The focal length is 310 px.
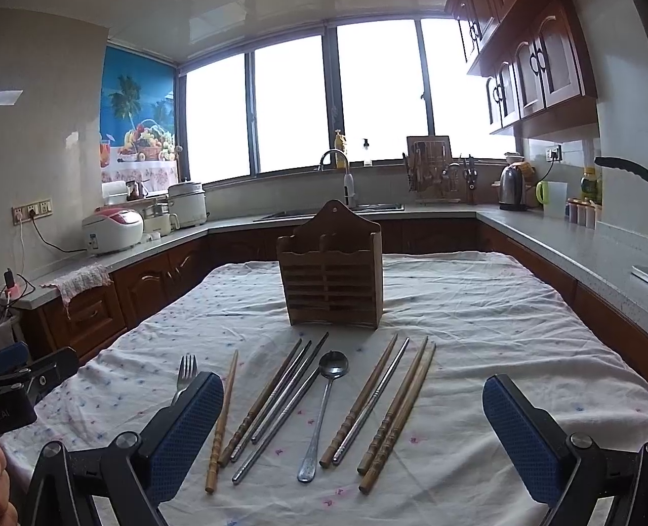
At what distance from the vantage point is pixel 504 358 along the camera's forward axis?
313 millimetres

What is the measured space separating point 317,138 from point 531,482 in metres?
2.312

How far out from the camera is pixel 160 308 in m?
1.295

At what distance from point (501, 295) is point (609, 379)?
282mm

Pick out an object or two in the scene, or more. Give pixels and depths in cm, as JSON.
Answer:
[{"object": "wooden utensil holder", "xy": [331, 281], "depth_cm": 45.2}, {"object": "metal spoon", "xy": [325, 407], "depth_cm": 28.7}]

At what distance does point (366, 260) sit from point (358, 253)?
0.050ft

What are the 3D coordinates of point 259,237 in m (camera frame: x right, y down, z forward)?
(-0.338, -0.133, 1.619)

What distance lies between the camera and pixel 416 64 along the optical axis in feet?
6.019

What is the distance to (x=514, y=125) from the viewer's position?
1.349 m

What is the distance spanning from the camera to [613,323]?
0.323m

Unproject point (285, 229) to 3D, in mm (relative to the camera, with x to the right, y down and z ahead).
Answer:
(-195, -171, 1574)

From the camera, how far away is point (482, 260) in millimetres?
687

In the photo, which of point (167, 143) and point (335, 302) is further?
point (167, 143)

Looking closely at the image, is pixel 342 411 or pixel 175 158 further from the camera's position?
pixel 175 158

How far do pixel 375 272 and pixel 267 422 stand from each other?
0.250 metres

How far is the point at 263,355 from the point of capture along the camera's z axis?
0.395m

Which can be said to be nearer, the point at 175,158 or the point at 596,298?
the point at 596,298

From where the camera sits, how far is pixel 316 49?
1967 millimetres
